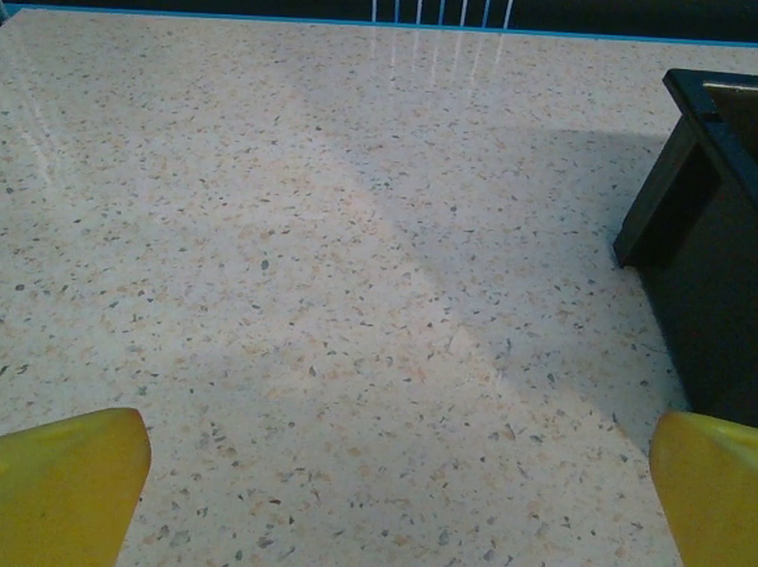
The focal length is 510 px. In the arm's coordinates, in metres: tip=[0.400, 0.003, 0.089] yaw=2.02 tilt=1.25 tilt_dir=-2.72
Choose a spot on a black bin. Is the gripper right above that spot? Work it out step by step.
Black bin: pixel (712, 240)
Spot straight below the gripper: (377, 554)
Offset right in the image ≈ 0.113 m
Offset up in the image ≈ 0.087 m
Image right, in the arm's axes = (cos(yaw), sin(yaw)) = (cos(2.02), sin(2.02)) = (-0.434, 0.901)
Image up, in the arm's axes = (-sin(yaw), cos(yaw)) = (-0.901, -0.434)
Move = offset right * image right + offset up * image up = 0.113 * (-0.434, 0.901) + 0.087 * (-0.901, -0.434) = (-0.127, 0.064) m
Target = tip + move = (0.400, 0.003) + (-0.127, 0.064) = (0.273, 0.067) m
Length of the move = sqrt((-0.127)^2 + 0.064^2) = 0.142 m
Lined up (within 0.02 m)? 0.142 >= 0.02, so no
